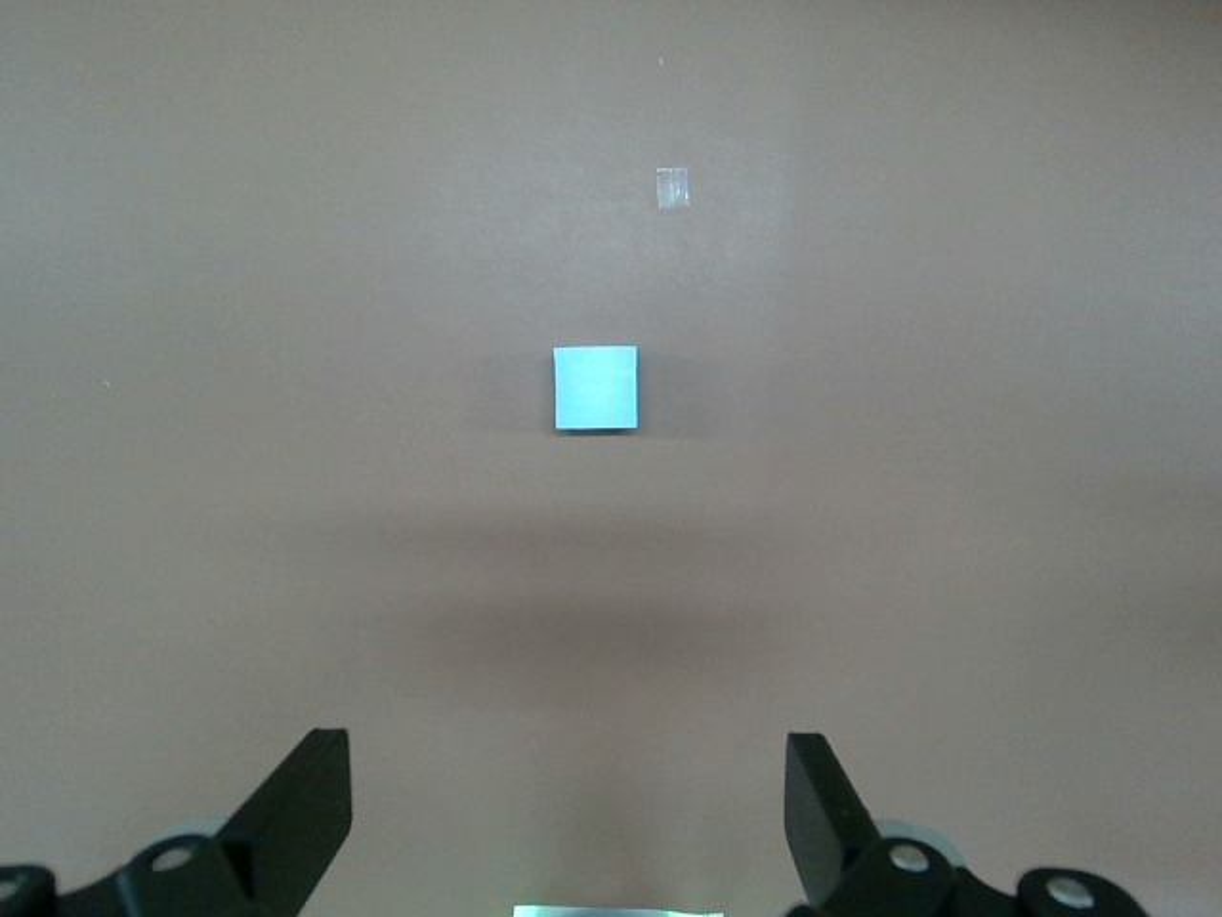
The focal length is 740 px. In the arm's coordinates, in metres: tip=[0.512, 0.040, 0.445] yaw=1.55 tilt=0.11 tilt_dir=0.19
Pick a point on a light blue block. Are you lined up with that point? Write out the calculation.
Light blue block: at (596, 377)
Where the gripper would land: (592, 437)
Offset right in the image ≈ 0.005 m
Offset up in the image ≈ 0.053 m
Image right, in the arm's axes = (cos(yaw), sin(yaw)) = (cos(1.55), sin(1.55)) = (0.021, 1.000)
Image up, in the arm's axes = (-sin(yaw), cos(yaw)) = (-1.000, 0.021)
Move = offset right · image right + offset up · image up = 0.005 · (0.021, 1.000) + 0.053 · (-1.000, 0.021) = (-0.053, 0.006) m
Target = tip + move = (0.512, 0.040) + (-0.053, 0.006) = (0.459, 0.046) m
Distance to move = √((-0.053)² + 0.006²) = 0.053 m
Lined up (within 0.02 m)? 0.053 ≥ 0.02, so no
